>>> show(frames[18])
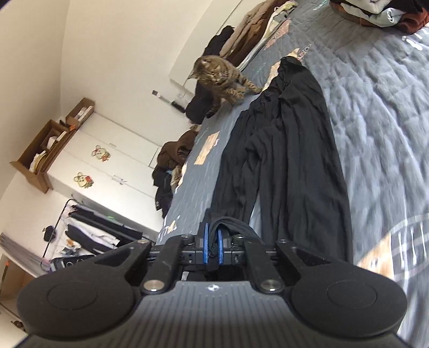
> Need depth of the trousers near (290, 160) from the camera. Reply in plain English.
Depth: 332mm.
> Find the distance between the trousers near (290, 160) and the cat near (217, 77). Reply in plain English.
Close to 589mm.
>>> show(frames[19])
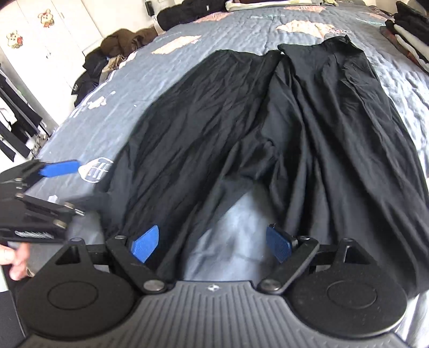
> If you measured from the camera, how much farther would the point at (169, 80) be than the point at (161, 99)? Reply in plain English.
77mm more distance.
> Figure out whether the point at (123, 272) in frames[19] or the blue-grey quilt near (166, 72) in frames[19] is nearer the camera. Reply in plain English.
Looks like the point at (123, 272) in frames[19].
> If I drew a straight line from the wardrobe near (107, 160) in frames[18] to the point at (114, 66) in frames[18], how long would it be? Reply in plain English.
Estimated: 1156mm.
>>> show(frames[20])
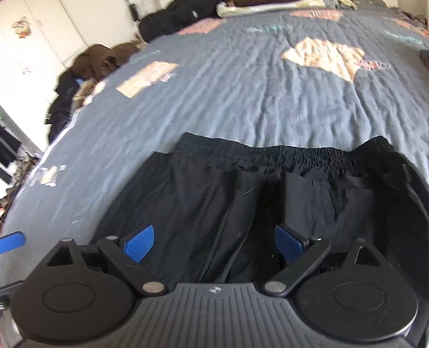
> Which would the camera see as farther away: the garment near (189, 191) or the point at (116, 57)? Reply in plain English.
Probably the point at (116, 57).
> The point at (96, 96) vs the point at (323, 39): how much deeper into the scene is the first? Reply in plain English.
That's about 230mm.
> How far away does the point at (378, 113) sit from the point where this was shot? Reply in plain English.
247mm, roughly.
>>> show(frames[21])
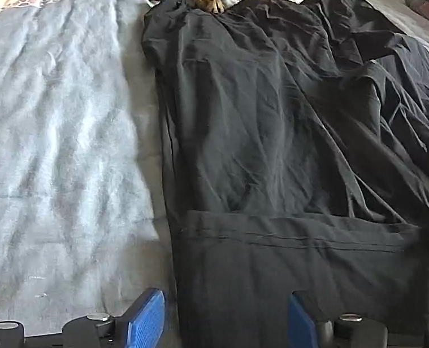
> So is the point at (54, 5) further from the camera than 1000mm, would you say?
nope
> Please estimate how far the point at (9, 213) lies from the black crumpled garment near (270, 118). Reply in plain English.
208mm
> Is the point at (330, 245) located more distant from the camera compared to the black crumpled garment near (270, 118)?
nope
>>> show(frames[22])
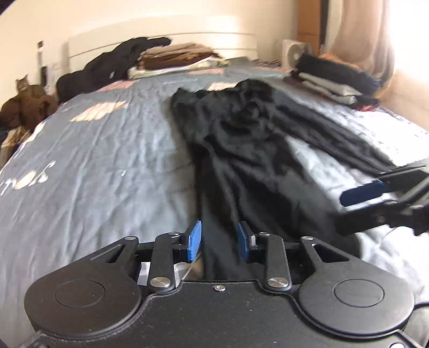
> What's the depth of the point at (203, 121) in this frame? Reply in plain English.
The camera is 446mm from the point at (203, 121).
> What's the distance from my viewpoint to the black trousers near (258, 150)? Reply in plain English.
Close to 376mm.
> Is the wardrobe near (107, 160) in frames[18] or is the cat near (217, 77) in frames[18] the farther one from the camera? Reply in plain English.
the wardrobe
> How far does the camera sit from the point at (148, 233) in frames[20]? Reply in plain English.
Close to 113mm.
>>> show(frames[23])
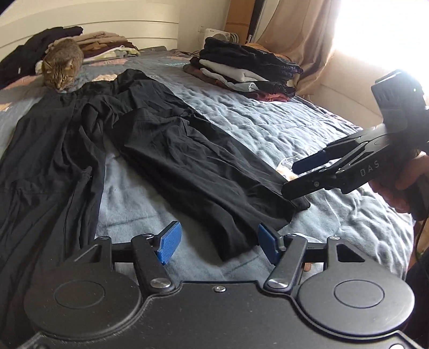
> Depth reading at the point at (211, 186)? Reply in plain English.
It's 215mm away.
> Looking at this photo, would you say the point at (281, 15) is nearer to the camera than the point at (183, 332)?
nope
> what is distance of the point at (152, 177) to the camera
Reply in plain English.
Around 232mm.
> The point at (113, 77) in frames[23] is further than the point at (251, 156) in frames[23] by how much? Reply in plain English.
By about 315mm.
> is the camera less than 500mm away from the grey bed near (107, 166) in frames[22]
yep
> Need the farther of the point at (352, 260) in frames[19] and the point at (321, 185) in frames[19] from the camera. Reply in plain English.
The point at (321, 185) in frames[19], it's more distant.
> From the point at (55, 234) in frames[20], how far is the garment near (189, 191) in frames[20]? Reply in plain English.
About 294mm.
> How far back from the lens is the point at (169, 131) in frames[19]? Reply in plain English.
Looks like 299mm.
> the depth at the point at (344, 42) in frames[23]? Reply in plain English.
954mm, roughly.
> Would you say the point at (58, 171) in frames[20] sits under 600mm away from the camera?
yep
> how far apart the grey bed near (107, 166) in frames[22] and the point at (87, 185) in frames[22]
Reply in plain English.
The distance is about 53mm.
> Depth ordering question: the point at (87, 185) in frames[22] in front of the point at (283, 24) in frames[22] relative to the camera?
yep
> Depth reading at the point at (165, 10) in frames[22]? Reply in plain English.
Approximately 1156mm.
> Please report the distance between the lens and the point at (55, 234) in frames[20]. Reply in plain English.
The point at (55, 234) in frames[20] sits about 301mm away.
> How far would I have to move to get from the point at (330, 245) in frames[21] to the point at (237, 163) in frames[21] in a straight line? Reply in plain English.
About 85mm, straight-line.
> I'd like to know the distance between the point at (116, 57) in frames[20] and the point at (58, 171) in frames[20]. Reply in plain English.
It's about 690mm.
